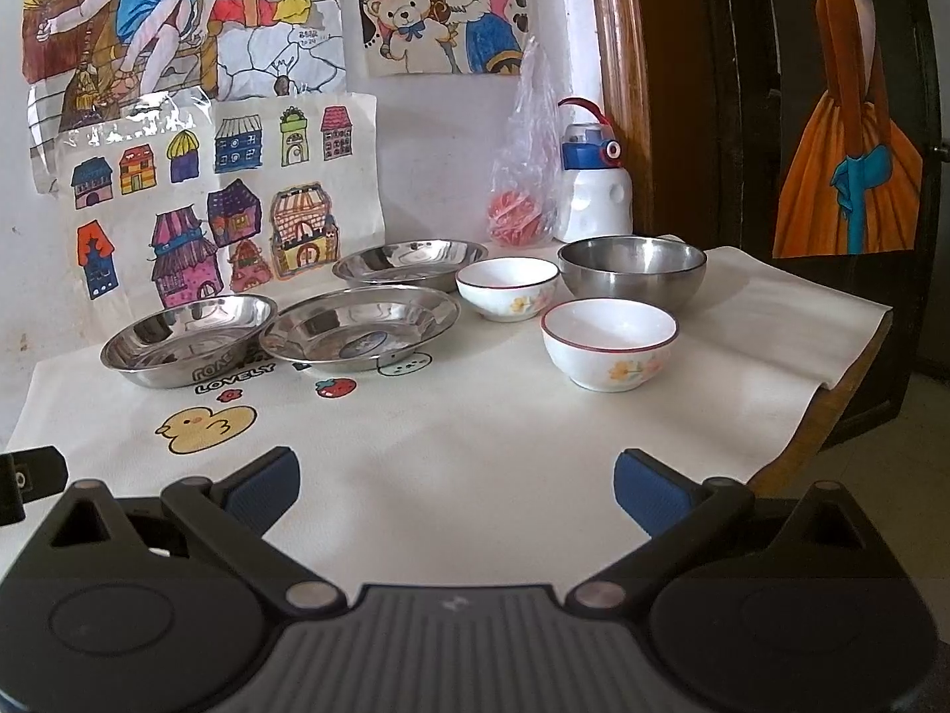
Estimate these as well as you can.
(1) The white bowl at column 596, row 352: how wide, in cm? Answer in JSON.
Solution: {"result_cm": 8}
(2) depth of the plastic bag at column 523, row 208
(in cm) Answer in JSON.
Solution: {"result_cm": 62}
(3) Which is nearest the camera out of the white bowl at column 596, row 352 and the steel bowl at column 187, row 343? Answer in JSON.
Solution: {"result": "white bowl"}
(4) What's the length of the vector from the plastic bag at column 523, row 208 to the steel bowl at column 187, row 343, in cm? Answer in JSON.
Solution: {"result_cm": 43}
